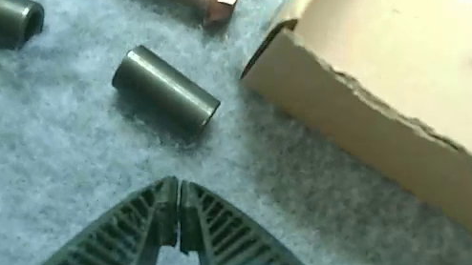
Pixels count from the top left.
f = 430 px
Measure the width of the lone sleeve from the image. Give it in millimetres. Digits only.
16
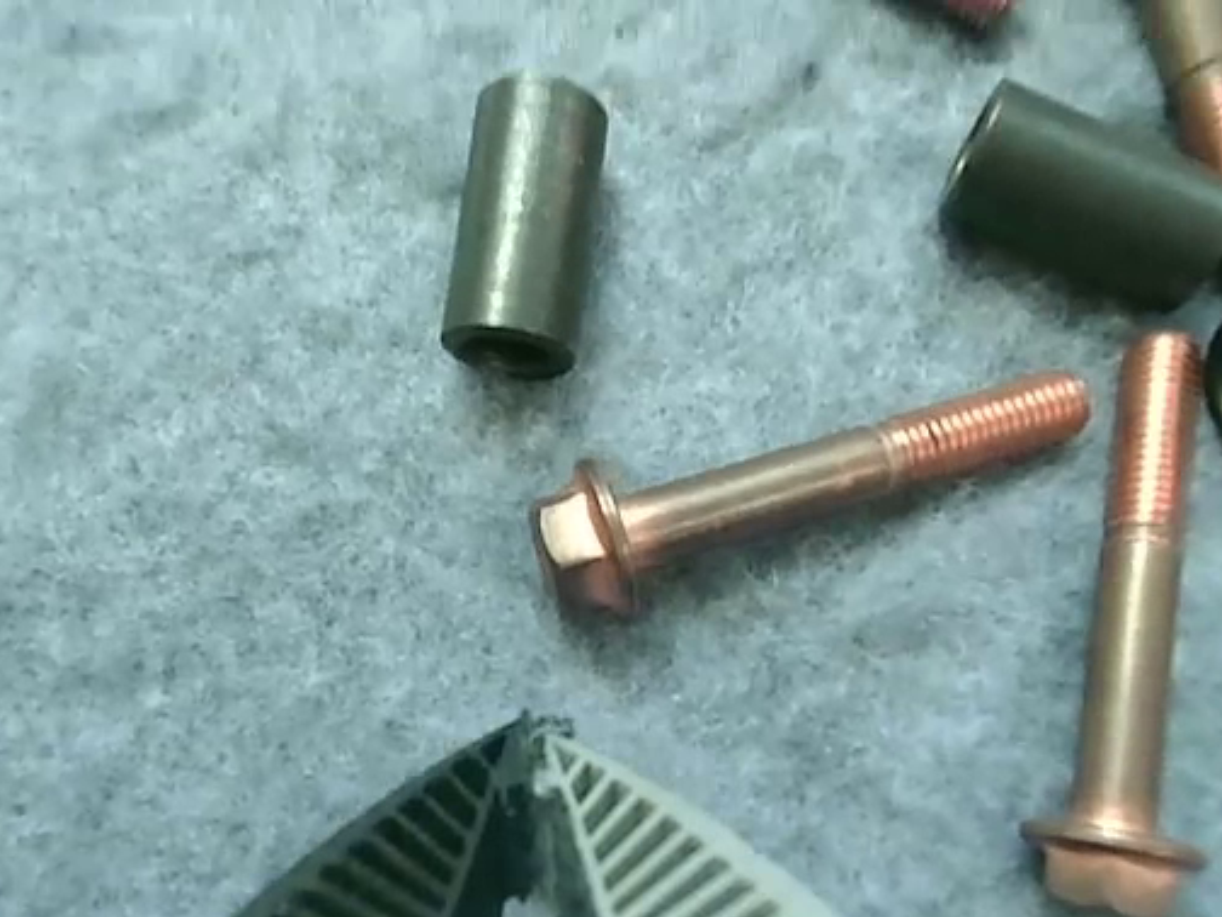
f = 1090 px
Measure the width of the sleeve from the image. Give it in millimetres. Digits only.
17
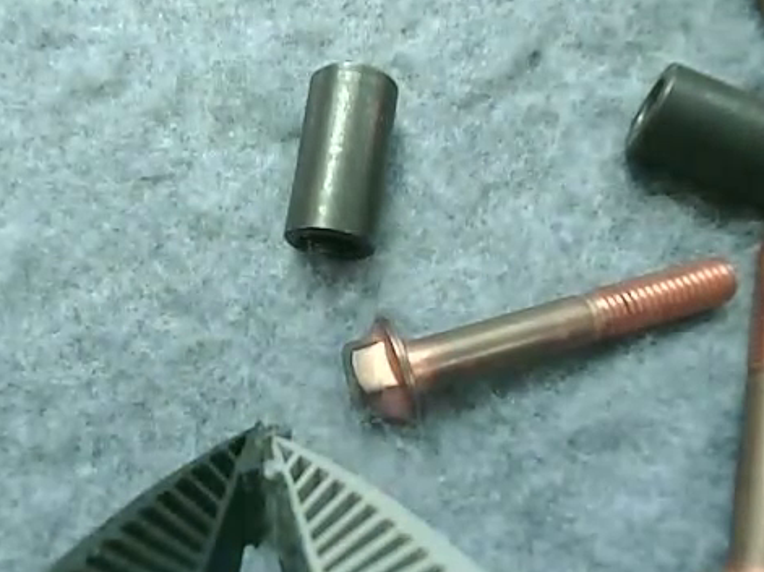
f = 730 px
Measure the width of the dark sleeve from the image. Give it in millimetres. Digits only.
17
